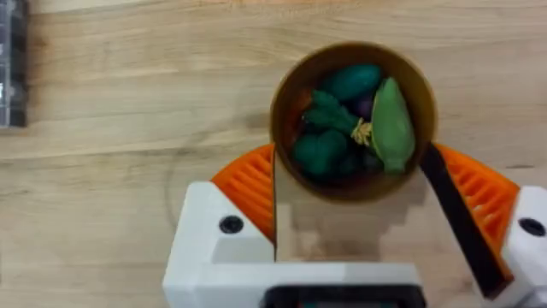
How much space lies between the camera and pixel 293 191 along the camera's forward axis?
1.219ft

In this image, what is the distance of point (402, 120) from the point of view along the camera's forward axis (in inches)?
11.57

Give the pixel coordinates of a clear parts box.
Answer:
(10,68)

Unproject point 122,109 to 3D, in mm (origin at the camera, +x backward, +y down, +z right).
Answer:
(-372, -57, -178)

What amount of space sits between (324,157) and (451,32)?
0.763 feet

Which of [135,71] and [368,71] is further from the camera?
[135,71]

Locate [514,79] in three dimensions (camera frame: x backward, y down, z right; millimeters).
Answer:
(-370, -92, 289)

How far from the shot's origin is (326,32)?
37.8 centimetres

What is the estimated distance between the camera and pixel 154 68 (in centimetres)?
37.7

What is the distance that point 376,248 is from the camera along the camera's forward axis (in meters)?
0.36

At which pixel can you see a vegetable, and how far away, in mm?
[391, 124], 294 mm

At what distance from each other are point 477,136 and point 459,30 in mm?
134

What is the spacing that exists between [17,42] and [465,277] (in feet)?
1.89

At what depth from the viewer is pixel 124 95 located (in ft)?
1.23

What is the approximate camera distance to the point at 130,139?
0.36 meters

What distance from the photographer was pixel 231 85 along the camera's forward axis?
0.37 m

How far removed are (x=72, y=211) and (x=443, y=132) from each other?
437 millimetres
